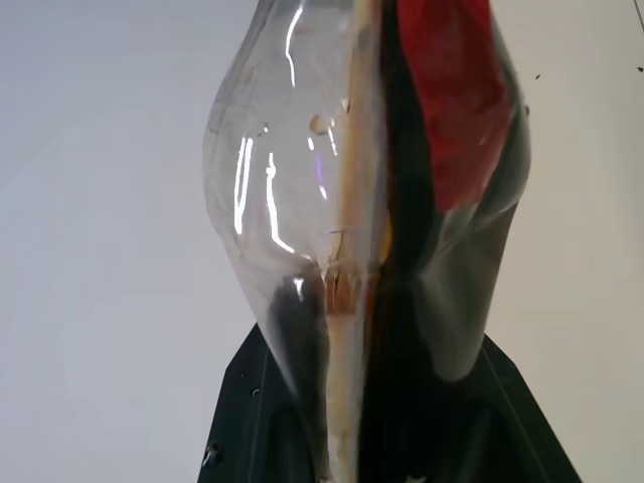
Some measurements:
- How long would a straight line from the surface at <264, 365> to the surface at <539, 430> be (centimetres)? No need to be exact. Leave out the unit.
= 5
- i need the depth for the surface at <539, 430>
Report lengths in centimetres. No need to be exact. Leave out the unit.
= 6
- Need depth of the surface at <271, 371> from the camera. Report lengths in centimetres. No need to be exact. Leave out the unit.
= 7
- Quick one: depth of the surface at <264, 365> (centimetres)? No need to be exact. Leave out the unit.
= 7
